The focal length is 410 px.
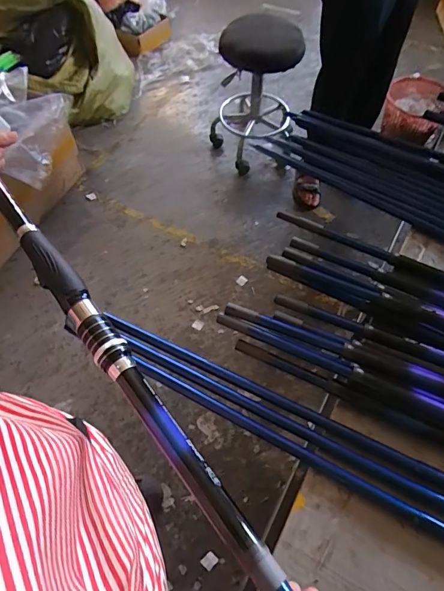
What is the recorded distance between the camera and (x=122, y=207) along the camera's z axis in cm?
171.5

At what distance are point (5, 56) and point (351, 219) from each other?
149.1 cm

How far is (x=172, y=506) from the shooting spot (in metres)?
1.146

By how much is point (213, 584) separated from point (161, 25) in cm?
250.6

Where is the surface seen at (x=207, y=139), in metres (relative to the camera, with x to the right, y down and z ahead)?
(-0.068, -0.722, 1.892)

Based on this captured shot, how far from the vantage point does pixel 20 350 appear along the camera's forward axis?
1.400m

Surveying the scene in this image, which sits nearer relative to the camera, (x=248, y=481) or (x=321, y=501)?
(x=321, y=501)

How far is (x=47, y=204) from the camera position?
1678 mm

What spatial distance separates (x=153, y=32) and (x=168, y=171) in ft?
3.090

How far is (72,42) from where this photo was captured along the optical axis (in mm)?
1637

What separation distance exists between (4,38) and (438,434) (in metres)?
1.909

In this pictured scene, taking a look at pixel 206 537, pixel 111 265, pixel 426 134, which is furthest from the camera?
pixel 426 134

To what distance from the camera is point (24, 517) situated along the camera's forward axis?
20.3 centimetres

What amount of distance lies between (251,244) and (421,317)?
1.113 m

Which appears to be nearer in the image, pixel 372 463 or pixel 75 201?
pixel 372 463

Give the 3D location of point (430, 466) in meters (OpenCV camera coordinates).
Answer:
(0.237, 0.194, 0.463)

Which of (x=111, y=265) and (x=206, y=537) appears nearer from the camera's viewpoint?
(x=206, y=537)

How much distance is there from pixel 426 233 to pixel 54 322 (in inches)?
47.66

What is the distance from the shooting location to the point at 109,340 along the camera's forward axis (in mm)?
326

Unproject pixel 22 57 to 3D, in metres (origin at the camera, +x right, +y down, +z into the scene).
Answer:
(-0.773, -0.924, 1.582)

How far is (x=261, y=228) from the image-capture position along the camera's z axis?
64.86 inches

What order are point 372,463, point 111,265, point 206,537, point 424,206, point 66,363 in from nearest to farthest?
1. point 372,463
2. point 424,206
3. point 206,537
4. point 66,363
5. point 111,265

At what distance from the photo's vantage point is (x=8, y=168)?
4.477 feet
